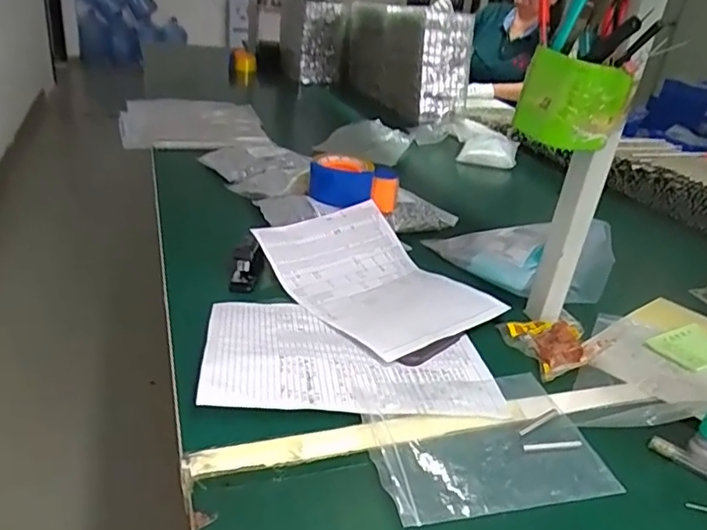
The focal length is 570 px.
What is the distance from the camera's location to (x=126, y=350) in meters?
2.09

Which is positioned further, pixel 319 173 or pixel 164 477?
pixel 164 477

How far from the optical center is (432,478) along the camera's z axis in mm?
448

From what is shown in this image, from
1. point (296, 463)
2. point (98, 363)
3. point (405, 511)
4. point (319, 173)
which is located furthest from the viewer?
point (98, 363)

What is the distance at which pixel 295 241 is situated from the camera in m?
0.80

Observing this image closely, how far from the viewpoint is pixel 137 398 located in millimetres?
2093

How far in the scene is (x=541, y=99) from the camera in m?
0.57

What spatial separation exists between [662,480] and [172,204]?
94.2cm

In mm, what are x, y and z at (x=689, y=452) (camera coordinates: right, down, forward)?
(309, 172, 520)

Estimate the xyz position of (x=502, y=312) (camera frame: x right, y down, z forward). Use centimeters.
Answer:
(18.5, 5.9, 70.6)

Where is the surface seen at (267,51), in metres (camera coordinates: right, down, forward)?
(-0.415, -1.032, 2.743)

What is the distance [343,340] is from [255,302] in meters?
0.14

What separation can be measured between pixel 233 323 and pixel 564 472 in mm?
360

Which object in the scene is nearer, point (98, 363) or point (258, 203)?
point (258, 203)

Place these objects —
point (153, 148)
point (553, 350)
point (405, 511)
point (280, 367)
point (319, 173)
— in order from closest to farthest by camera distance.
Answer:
point (405, 511)
point (280, 367)
point (553, 350)
point (319, 173)
point (153, 148)

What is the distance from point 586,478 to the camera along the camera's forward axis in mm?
485

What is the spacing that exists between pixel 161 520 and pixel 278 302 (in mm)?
1734

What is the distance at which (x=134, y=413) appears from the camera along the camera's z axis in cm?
209.3

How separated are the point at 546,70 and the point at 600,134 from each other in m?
0.09

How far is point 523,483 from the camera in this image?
1.538 feet

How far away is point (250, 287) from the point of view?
2.390 ft

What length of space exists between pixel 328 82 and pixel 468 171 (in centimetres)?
110.9

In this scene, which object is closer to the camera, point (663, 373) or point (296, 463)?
point (296, 463)
